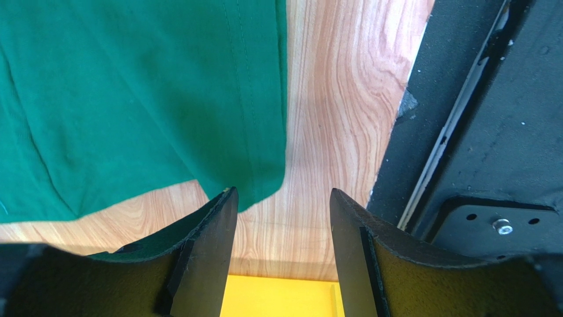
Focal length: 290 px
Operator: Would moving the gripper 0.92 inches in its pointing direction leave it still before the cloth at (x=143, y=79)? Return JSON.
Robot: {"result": true}
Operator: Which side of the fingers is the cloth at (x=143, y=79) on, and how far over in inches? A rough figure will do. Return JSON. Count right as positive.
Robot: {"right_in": -3}
